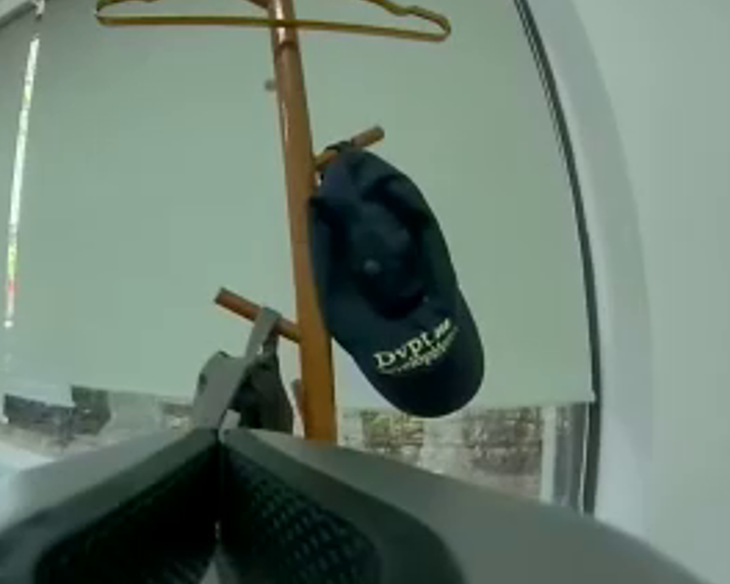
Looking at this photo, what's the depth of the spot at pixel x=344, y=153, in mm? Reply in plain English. The depth of the spot at pixel x=344, y=153 is 396 millimetres.
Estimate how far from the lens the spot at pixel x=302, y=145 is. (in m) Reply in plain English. The range from the camera to the spot at pixel x=302, y=145 is 0.415 metres.
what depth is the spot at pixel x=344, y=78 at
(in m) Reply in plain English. In camera coordinates, the spot at pixel x=344, y=78 has a depth of 1.021 metres.
